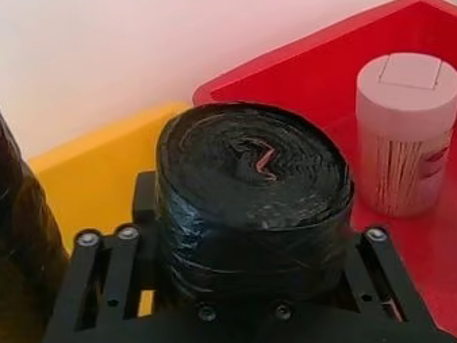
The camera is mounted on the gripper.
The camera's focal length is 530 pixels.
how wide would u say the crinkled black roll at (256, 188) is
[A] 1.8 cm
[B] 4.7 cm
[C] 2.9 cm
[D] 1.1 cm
B
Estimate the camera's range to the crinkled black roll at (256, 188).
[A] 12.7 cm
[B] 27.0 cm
A
